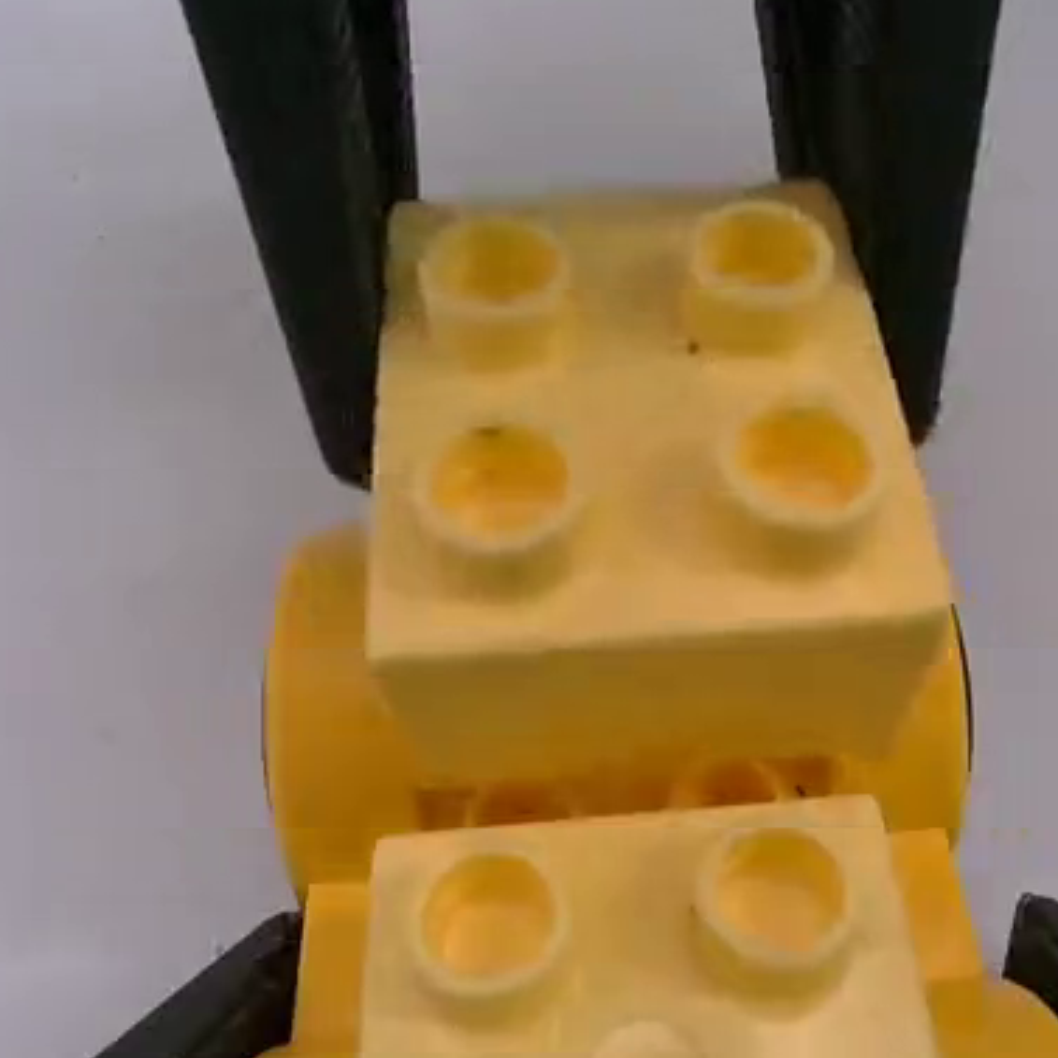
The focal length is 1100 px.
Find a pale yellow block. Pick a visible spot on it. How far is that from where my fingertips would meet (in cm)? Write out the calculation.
Where the fingertips would meet: at (663, 967), depth ~ 9.5 cm
Pale yellow block: at (630, 1020), depth ~ 6.1 cm
Ahead = object depth - fingertip depth = 6.1 - 9.5 = -3.4 cm
Right of the fingertips ~ -0.2 cm
Down from the fingertips ~ -0.9 cm
Distance = sqrt(ahead**2 + right**2 + down**2) = sqrt((-3.4)**2 + (-0.2)**2 + (-0.9)**2) = 3.5 cm
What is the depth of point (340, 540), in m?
0.098
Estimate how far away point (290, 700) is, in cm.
8.6
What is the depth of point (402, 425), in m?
0.068
